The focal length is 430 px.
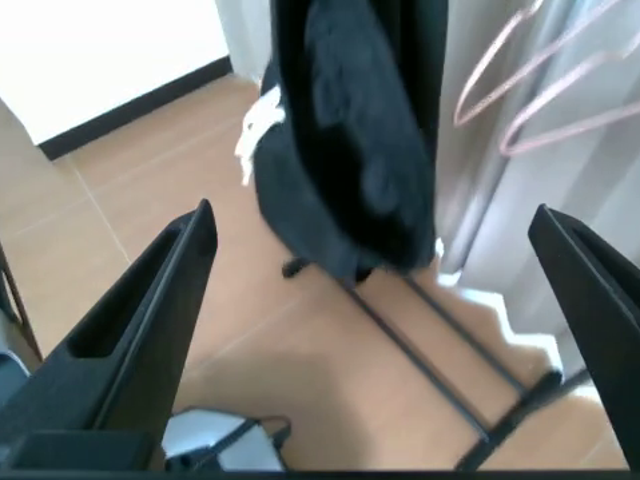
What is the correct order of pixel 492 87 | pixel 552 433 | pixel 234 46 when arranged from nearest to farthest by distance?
pixel 492 87 → pixel 552 433 → pixel 234 46

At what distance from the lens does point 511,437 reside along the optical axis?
1127 mm

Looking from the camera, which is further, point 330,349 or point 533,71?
point 330,349

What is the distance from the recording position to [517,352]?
4.122 feet

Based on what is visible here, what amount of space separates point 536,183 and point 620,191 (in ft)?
0.618

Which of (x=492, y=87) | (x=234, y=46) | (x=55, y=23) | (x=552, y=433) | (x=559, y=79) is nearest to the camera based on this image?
(x=559, y=79)

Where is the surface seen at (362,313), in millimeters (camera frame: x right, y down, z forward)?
(134, 229, 1361)

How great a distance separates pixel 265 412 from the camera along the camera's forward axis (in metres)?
1.220

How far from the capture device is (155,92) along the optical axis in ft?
6.152

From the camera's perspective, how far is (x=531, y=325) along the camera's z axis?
122.3cm

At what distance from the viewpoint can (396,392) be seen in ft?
4.005

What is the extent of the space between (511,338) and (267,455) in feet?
2.586

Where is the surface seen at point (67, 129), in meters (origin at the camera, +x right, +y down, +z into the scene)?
(-0.975, -0.430, 1.733)

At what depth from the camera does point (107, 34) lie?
5.321 ft

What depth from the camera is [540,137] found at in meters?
0.792

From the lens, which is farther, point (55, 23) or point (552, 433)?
point (55, 23)

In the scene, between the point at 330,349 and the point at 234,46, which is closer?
the point at 330,349

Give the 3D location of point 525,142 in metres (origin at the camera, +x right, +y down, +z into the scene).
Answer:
(0.393, -0.187, 0.816)

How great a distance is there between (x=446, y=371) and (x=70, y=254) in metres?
1.291

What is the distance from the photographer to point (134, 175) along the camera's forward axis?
67.35 inches

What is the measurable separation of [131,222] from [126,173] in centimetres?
24.9

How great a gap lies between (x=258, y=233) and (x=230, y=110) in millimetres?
670

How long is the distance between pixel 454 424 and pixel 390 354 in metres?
0.254
